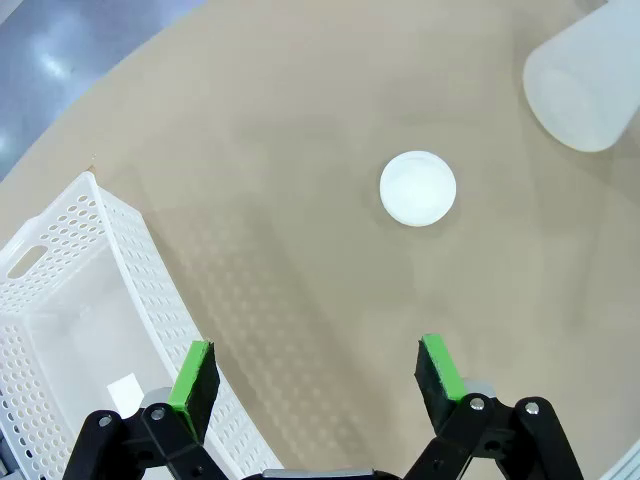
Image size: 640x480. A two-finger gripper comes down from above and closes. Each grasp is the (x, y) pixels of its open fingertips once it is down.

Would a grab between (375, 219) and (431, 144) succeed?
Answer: Yes

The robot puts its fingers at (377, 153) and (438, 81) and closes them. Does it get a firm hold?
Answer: No

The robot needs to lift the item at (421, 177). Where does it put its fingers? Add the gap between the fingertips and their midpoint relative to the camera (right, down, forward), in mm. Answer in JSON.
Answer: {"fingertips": [[382, 159], [451, 222]], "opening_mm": 67, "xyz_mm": [70, -40, 250]}

